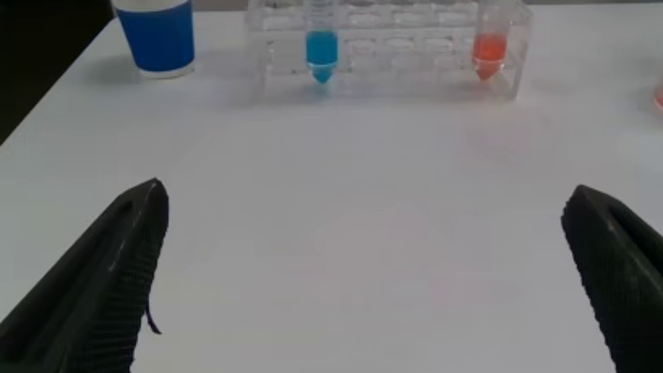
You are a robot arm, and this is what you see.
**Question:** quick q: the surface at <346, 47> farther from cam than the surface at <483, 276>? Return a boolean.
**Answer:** True

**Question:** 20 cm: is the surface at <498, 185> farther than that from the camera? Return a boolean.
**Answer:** True

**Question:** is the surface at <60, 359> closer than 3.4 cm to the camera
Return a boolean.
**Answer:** False

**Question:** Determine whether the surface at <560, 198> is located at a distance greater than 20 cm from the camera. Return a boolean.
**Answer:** True

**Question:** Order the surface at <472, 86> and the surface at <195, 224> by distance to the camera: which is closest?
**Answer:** The surface at <195, 224>.

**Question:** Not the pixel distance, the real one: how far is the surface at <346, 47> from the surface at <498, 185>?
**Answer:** 17.8 cm.

